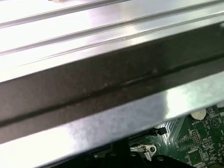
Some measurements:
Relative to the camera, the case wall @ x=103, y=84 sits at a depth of 3.3 centimetres.
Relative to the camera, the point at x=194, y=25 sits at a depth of 23.1 centimetres.
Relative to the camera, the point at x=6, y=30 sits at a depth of 20.3 centimetres.
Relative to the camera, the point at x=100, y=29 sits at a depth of 21.6 centimetres.
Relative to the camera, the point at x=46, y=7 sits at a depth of 21.2 centimetres.
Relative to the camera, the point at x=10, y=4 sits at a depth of 20.7 centimetres.
